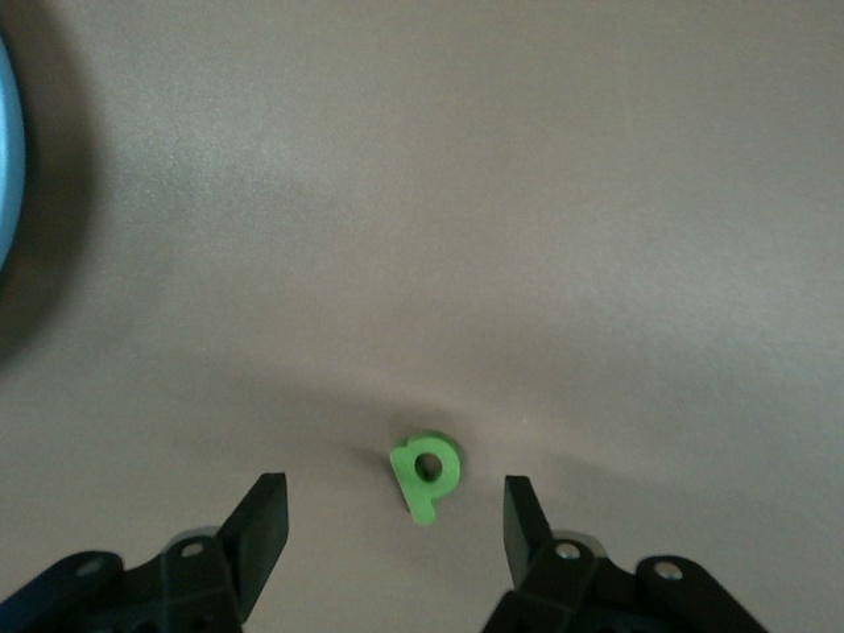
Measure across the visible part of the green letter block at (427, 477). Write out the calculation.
True span ≈ 2.4 cm
Endpoints: (401, 488), (460, 465)
Span in pixels = √((460 - 401)² + (488 - 465)²) = 63 px
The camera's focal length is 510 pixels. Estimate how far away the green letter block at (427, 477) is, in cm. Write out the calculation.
Depth = focal length · true span / span in pixels = 510 · 2.4 / 63 = 19.4 cm
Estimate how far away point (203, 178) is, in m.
0.184
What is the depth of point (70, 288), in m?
0.189
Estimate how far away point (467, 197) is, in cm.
18.3
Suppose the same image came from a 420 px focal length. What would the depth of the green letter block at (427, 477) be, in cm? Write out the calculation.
Depth = focal length · true span / span in pixels = 420 · 2.4 / 63 = 16.0 cm
